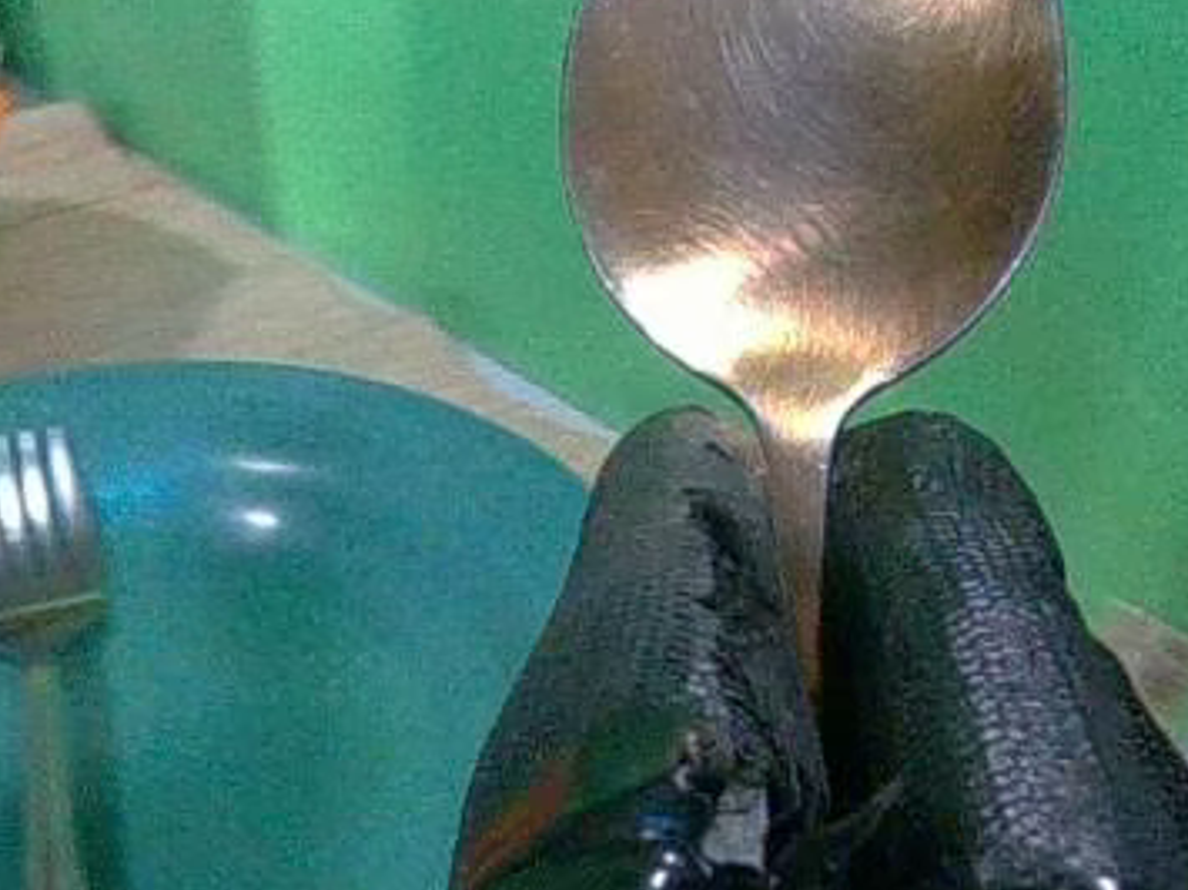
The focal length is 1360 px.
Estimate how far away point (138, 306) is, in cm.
39.3
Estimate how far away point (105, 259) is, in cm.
41.5
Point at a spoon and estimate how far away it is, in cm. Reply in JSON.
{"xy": [811, 48], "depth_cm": 10.9}
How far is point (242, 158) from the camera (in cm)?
42.7
